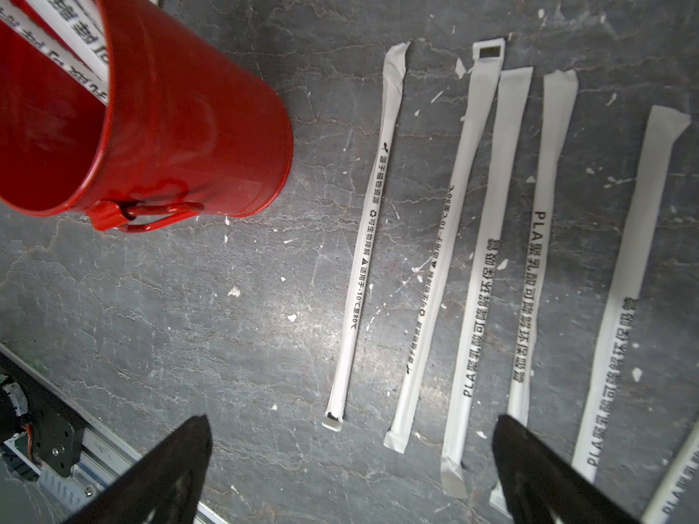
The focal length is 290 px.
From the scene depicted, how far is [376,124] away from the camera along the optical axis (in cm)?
18.1

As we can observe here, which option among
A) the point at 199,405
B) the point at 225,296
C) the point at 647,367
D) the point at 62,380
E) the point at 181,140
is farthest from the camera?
the point at 62,380

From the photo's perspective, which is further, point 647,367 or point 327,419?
point 327,419

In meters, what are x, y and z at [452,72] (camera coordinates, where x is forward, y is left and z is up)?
(0.163, -0.058, 0.099)

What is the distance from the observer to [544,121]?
151 mm

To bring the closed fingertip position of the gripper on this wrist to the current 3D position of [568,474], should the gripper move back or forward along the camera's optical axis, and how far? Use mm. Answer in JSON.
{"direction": "back", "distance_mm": 29}

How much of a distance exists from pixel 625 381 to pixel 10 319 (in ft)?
1.840

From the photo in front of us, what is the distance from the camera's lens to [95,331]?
29.2 cm

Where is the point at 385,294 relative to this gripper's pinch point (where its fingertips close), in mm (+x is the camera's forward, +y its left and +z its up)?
(97, -21, 31)

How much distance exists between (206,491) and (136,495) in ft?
0.870

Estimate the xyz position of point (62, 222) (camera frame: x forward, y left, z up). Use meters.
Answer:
(0.287, 0.274, 0.035)

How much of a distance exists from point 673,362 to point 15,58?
337 mm

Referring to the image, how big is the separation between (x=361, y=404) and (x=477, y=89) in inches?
7.79

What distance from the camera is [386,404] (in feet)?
0.662

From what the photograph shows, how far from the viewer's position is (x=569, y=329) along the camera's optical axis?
0.160 m

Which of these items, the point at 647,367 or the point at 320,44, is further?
the point at 320,44

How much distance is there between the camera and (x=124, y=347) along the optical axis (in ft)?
0.920

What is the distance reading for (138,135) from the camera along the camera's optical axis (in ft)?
0.345

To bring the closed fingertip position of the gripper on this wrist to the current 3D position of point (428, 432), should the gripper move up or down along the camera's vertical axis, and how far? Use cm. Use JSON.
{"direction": "down", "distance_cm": 5.5}

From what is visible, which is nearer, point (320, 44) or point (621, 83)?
point (621, 83)

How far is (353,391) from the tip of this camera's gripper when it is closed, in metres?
0.118

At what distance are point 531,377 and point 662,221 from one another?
0.325ft

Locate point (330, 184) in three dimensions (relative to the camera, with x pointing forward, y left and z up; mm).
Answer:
(195, 13, 48)

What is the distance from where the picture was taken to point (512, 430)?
8.4cm

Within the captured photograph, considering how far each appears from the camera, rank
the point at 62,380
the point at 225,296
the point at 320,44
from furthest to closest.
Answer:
the point at 62,380
the point at 225,296
the point at 320,44

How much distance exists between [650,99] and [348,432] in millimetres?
250

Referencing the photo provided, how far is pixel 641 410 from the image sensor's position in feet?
0.506
